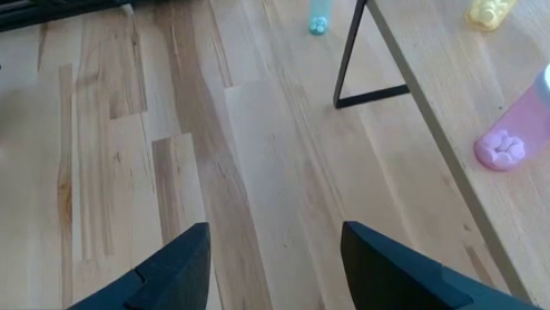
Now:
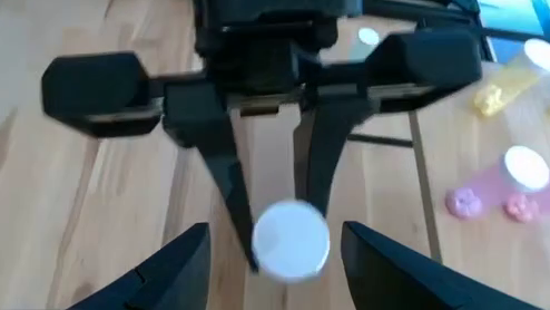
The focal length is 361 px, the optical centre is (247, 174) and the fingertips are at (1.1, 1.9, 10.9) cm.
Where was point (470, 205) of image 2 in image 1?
[511, 151]
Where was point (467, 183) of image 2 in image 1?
[497, 124]
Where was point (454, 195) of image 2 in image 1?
[486, 145]
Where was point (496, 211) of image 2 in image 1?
[546, 147]
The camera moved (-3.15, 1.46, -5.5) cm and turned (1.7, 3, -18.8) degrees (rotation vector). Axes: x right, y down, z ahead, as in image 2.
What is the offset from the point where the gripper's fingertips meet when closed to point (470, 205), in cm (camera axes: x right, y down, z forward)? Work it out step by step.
In image 1: (511, 151)
Lens distortion: small
Corrected for the turn = (511, 151) rotated by (-1.7, -3, 18.8) degrees = (476, 243)
Shift in y = 243 - 205 = 38 px
Pixels from centre = 243 - 174 = 69 px
Depth = (focal length * move down - pixels from centre * move ahead) / shift = (361 * 1.46 - 69 * (-5.5)) / 38 = (527.06 - (-379.5)) / 38 = 906.56 / 38 = 23.9 cm
Right of the camera = (x - centre x) * depth / focal length = (470 - 247) * 23.9 / 361 = 14.8 cm
Down from the camera = (y - centre y) * depth / focal length = (205 - 174) * 23.9 / 361 = 2.1 cm
Offset = (right, down, depth) - fingertips = (14.8, 2.1, 23.9) - (1.1, 1.9, 10.9) = (13.7, 0.2, 13.0) cm
Between the fingers? no
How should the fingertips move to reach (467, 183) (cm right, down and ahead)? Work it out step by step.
In image 1: (497, 124)
Lens distortion: small
Corrected for the turn = (497, 124) rotated by (-1.7, -3, 18.8) degrees = (471, 213)
Shift in y = 213 - 183 = 30 px
Pixels from centre = 213 - 174 = 39 px
Depth = (focal length * move down - pixels from centre * move ahead) / shift = (361 * 1.46 - 39 * (-5.5)) / 30 = (527.06 - (-214.5)) / 30 = 741.56 / 30 = 24.7 cm
Right of the camera = (x - centre x) * depth / focal length = (467 - 247) * 24.7 / 361 = 15.1 cm
Down from the camera = (y - centre y) * depth / focal length = (183 - 174) * 24.7 / 361 = 0.6 cm
Offset = (right, down, depth) - fingertips = (15.1, 0.6, 24.7) - (1.1, 1.9, 10.9) = (14.0, -1.3, 13.8) cm
Between the fingers? no
